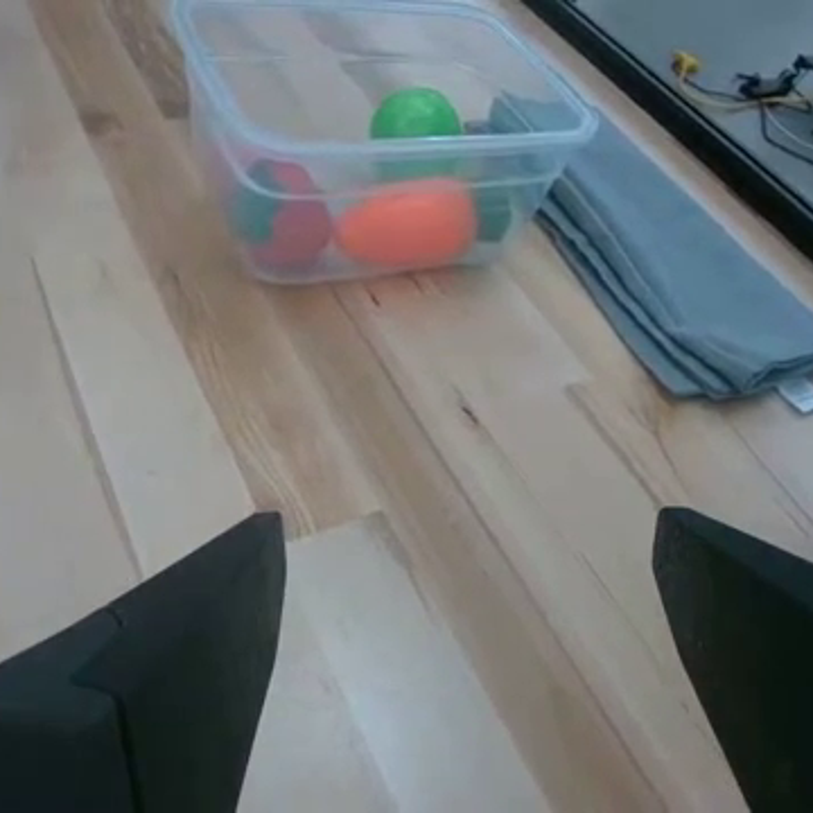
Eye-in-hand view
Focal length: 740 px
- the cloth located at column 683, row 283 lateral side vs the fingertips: right
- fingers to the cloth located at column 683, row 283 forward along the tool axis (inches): 12
